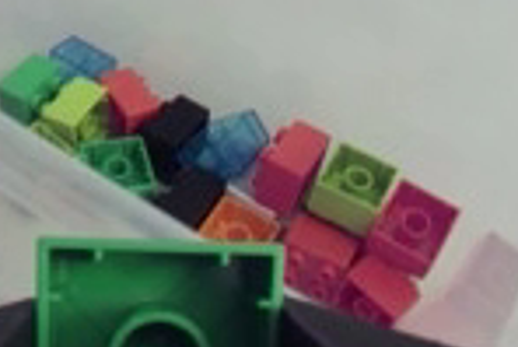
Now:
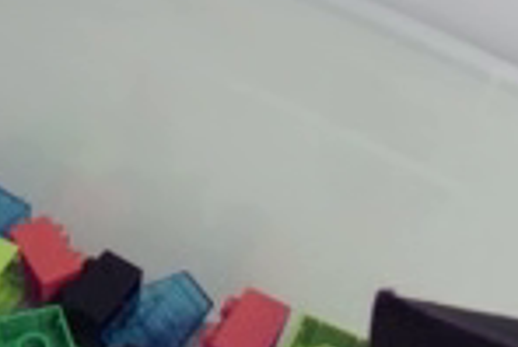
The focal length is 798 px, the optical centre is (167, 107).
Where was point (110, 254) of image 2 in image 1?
[183, 98]
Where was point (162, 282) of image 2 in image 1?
[228, 118]
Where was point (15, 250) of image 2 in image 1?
[104, 92]
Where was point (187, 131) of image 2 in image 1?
out of view
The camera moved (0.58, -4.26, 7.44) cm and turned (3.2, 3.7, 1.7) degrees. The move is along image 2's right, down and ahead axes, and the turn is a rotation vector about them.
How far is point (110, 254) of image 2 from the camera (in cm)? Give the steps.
Same point in image 1: (183, 98)
Lens distortion: small
Corrected for the turn = (183, 98) rotated by (-3.2, -3.7, -1.7) degrees = (132, 143)
Shift in y = 143 − 254 = -111 px
Pixels from centre = 143 − 107 = 36 px
Depth = (focal length × move down − pixels from centre × move ahead) / shift = (798 × (-4.26) − 36 × 7.44) / (-111) = (-3399.48 − 267.84) / (-111) = -3667.32 / (-111) = 33.0 cm
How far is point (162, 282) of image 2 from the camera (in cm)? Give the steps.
Same point in image 1: (228, 118)
Lens distortion: small
Corrected for the turn = (228, 118) rotated by (-3.2, -3.7, -1.7) degrees = (177, 162)
Shift in y = 162 − 282 = -120 px
Pixels from centre = 162 − 107 = 55 px
Depth = (focal length × move down − pixels from centre × move ahead) / shift = (798 × (-4.26) − 55 × 7.44) / (-120) = (-3399.48 − 409.2) / (-120) = -3808.68 / (-120) = 31.7 cm
